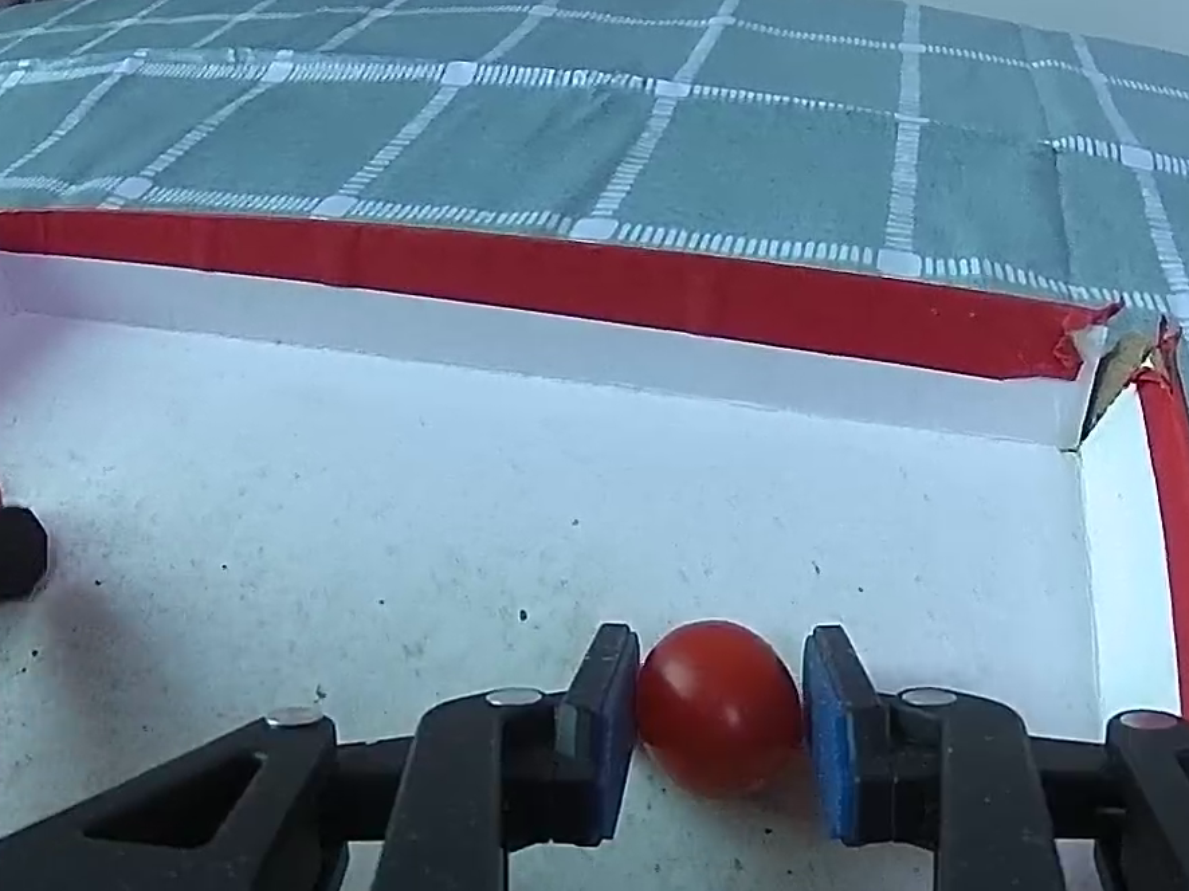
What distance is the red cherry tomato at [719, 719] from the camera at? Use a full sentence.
The red cherry tomato at [719, 719] appears at a camera distance of 12.6 cm.
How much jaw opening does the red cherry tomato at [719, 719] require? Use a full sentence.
The real width of the red cherry tomato at [719, 719] is roughly 2.1 cm.
